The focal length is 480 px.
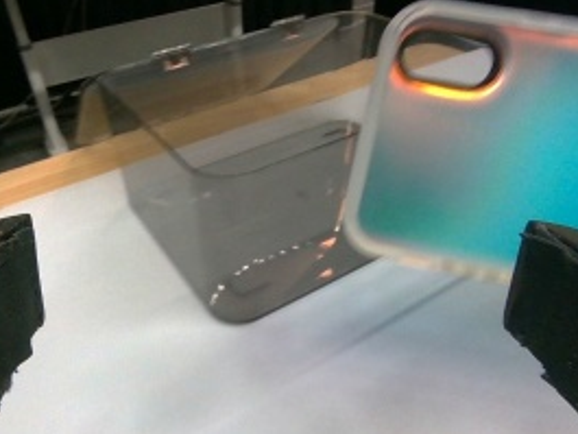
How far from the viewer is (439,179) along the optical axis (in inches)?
5.96

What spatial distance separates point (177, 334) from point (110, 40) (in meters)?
1.646

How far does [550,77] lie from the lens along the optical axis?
0.474 ft

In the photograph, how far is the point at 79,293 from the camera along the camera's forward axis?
278 millimetres

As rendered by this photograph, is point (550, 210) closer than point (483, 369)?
Yes

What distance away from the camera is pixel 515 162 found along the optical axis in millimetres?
150

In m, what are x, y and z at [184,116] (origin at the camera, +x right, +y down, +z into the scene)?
(-0.083, -0.079, 0.366)

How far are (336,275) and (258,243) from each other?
0.073 m

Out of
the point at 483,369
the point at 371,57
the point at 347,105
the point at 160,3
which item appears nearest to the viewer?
the point at 483,369

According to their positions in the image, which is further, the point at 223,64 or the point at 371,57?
the point at 371,57

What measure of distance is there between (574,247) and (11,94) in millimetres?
1843

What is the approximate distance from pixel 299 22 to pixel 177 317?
25.5cm

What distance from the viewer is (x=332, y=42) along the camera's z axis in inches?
16.15

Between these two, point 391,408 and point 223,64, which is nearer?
point 391,408

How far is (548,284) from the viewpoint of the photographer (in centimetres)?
7.5

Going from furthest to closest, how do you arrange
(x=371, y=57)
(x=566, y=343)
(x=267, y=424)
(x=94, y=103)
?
(x=371, y=57)
(x=94, y=103)
(x=267, y=424)
(x=566, y=343)

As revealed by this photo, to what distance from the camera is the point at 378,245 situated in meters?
0.157

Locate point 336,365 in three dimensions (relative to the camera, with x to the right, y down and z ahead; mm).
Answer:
(23, 75, 244)

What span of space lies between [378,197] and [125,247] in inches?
8.37

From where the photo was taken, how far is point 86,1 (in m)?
1.601

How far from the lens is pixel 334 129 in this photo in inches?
17.46

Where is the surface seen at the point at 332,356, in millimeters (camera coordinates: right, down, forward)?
(22, 72, 248)

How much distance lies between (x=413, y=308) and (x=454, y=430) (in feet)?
0.233
